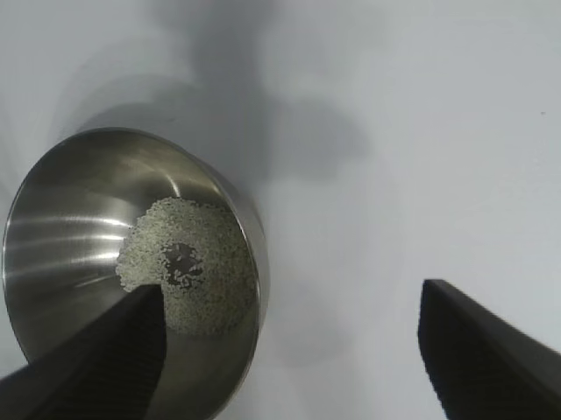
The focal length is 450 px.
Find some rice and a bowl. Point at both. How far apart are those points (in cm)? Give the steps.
Rice: pixel (186, 247), depth ≈ 36.2 cm
Bowl: pixel (81, 199), depth ≈ 33.3 cm
Difference across the image ≈ 8.0 cm
Depth difference = 36.2 - 33.3 = 2.9 cm
Total distance = √(difference across the image² + depth difference²) = √(8.0² + 2.9²) = 8.5 cm
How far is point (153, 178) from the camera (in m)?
0.352
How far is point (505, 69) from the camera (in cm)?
29.4
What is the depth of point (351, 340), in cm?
32.8
